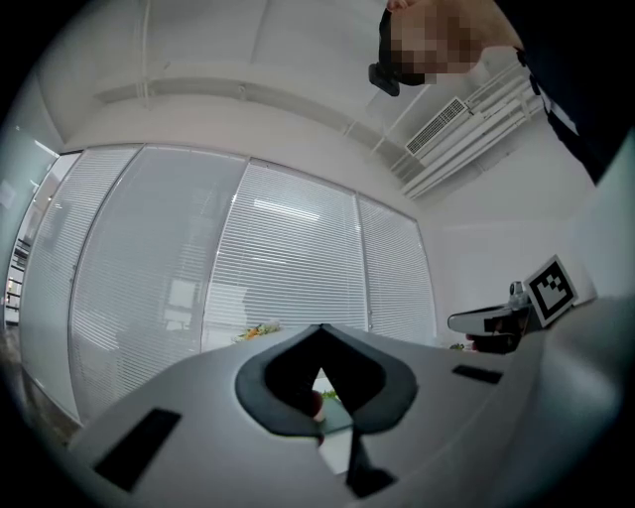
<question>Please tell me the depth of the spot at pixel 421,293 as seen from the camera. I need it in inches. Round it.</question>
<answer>approximately 53 inches</answer>
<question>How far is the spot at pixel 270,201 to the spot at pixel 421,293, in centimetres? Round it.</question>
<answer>approximately 165 centimetres</answer>
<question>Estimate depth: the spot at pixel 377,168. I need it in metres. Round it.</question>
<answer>approximately 1.81 metres</answer>
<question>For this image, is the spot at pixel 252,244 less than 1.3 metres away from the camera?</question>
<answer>yes</answer>
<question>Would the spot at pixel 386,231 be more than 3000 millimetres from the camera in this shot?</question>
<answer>no</answer>
